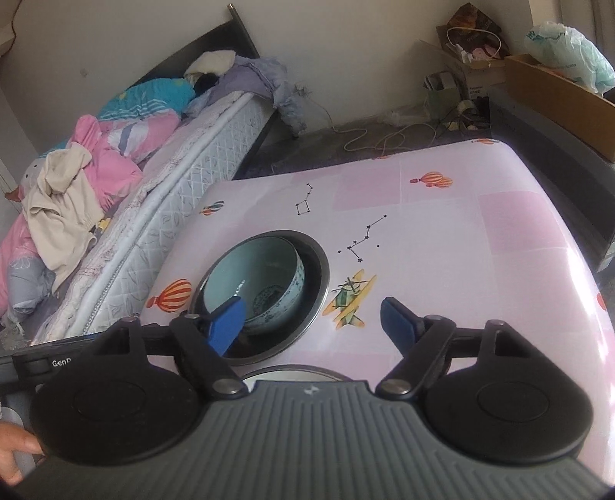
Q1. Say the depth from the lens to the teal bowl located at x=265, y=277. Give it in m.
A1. 0.338 m

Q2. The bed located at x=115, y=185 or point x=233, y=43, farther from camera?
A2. point x=233, y=43

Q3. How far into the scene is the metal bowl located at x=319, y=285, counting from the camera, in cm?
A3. 26.3 cm

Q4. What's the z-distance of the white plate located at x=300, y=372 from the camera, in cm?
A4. 21.7 cm

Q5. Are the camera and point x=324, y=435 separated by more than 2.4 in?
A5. no

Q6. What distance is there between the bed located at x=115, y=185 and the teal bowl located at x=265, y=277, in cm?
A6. 80.3 cm

